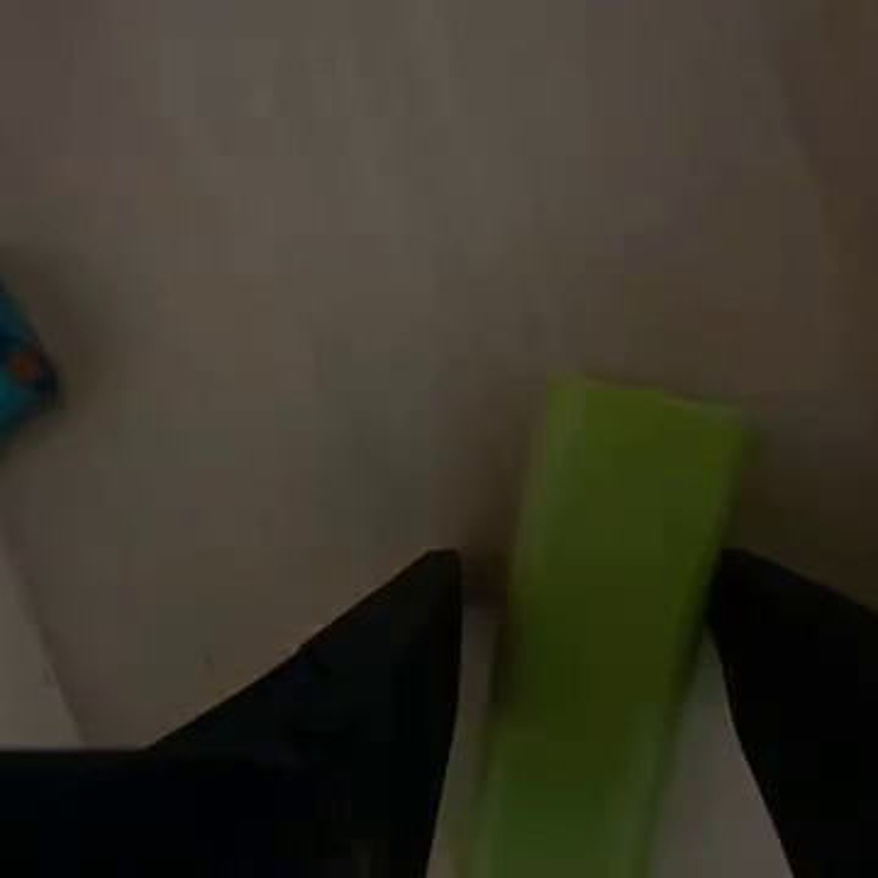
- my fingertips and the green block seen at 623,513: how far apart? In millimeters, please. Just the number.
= 18
